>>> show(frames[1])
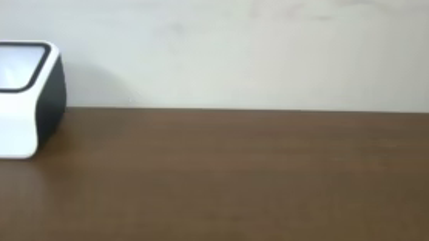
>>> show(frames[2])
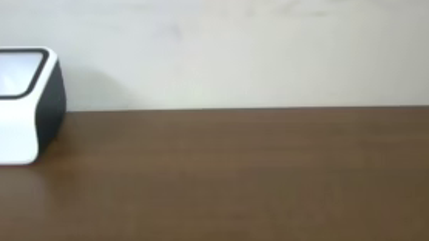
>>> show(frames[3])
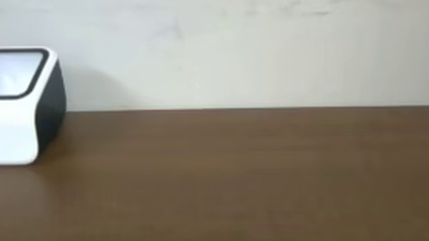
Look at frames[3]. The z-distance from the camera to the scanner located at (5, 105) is 51.0 centimeters.
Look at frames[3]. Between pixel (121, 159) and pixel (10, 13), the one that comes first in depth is pixel (121, 159).
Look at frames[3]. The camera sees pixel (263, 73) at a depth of 62.2 centimeters.
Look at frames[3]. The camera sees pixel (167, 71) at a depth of 62.9 centimeters.
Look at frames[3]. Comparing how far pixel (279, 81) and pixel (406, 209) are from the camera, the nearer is pixel (406, 209).
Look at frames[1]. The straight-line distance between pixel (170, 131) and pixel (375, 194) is 24.5 centimeters.
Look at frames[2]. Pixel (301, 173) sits 48.1 centimeters from the camera.
